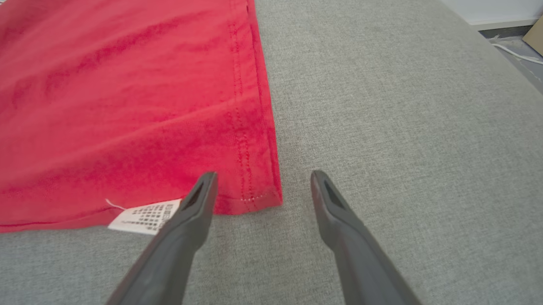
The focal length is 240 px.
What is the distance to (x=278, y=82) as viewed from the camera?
176 mm

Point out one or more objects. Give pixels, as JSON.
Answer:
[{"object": "white label", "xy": [142, 218]}]

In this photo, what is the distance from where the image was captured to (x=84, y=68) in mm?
181

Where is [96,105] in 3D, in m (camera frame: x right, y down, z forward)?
(-0.124, -0.033, 0.163)

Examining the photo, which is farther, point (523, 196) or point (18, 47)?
point (18, 47)

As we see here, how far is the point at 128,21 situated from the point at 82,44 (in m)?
0.045

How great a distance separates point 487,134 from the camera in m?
0.160

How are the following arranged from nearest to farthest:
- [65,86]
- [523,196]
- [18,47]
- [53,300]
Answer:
[53,300], [523,196], [65,86], [18,47]

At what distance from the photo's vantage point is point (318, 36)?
204 mm

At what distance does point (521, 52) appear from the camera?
738 millimetres

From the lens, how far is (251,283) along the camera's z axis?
116 mm

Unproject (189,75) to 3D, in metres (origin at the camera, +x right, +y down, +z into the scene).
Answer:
(-0.062, -0.058, 0.176)

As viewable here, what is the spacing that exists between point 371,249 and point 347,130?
0.105 meters

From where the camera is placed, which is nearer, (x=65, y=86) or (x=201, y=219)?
(x=201, y=219)

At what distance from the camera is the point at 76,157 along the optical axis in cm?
14.1

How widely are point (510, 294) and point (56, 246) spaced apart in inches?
9.65

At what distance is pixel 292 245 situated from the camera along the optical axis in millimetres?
125

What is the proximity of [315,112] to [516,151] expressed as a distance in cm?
14.1
